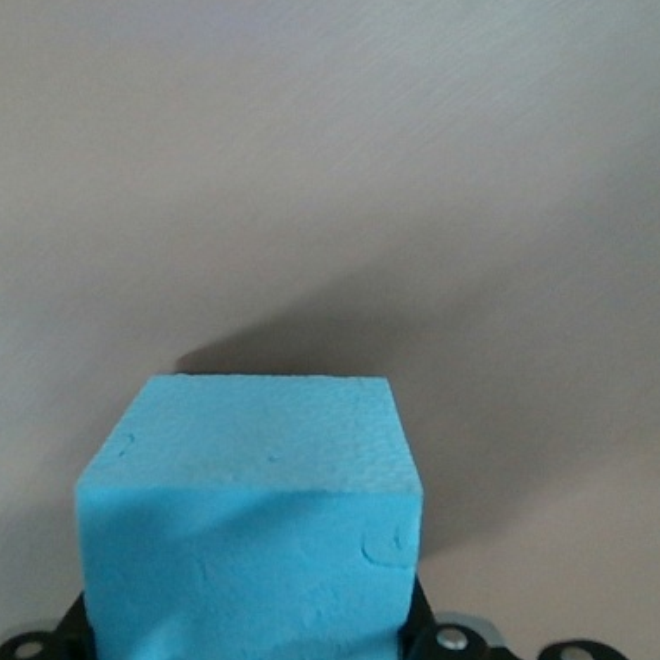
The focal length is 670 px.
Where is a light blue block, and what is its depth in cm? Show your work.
Location: (251, 503)
Opposite edges: (82, 558), (417, 558)
Size in the image = 417 - 82 = 335 px
Physical size ≈ 5.5 cm
Depth = focal length · physical size / size in the image = 670 · 5.5 / 335 = 11.0 cm
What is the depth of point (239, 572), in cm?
11.1
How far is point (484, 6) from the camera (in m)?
0.153
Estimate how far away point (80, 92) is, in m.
0.159
